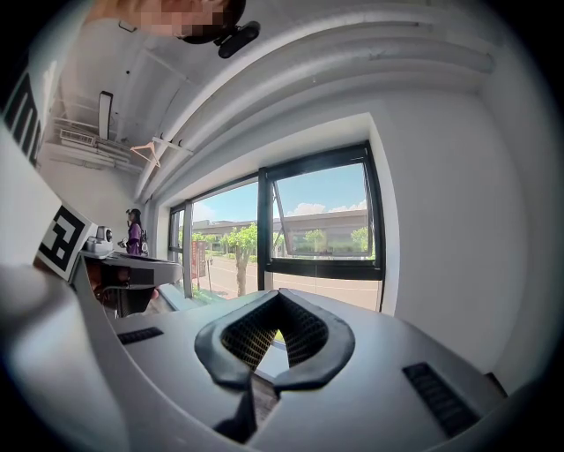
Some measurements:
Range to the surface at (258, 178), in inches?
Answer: 46.9
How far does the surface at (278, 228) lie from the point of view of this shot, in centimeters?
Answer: 124.8
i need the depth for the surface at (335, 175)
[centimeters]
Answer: 100.4
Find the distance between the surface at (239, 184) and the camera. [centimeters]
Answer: 142.9
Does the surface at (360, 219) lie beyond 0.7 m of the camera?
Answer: Yes.
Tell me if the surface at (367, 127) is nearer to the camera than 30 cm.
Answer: No.
